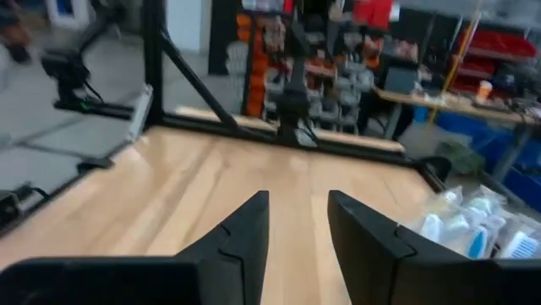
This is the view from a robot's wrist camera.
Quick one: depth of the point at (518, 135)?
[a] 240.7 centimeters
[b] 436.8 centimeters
a

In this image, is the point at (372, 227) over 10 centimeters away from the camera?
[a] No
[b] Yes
a

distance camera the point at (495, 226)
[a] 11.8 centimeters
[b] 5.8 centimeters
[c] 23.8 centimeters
c

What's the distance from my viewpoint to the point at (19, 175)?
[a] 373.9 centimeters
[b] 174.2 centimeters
b

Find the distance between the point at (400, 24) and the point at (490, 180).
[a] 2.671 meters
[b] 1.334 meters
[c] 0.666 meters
a

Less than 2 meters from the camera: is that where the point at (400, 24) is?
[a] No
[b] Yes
a

